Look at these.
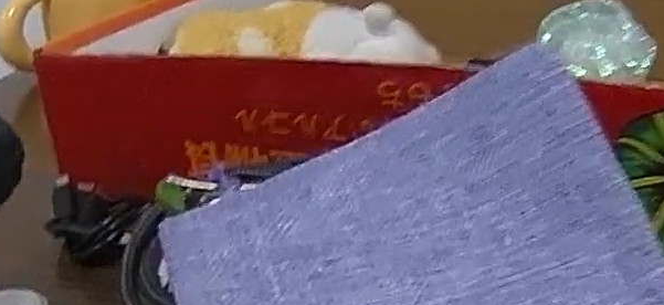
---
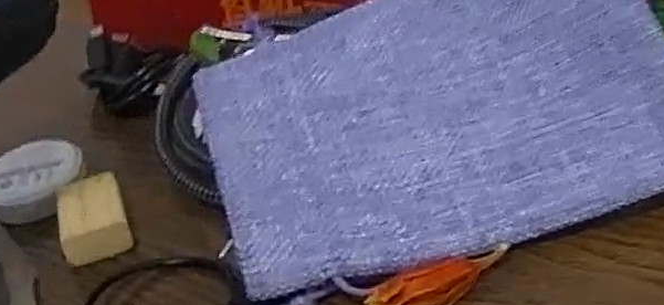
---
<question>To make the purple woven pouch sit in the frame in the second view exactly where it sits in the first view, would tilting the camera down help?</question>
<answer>No</answer>
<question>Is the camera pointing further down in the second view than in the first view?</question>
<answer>Yes</answer>
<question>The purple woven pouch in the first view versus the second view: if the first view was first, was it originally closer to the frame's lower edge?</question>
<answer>Yes</answer>
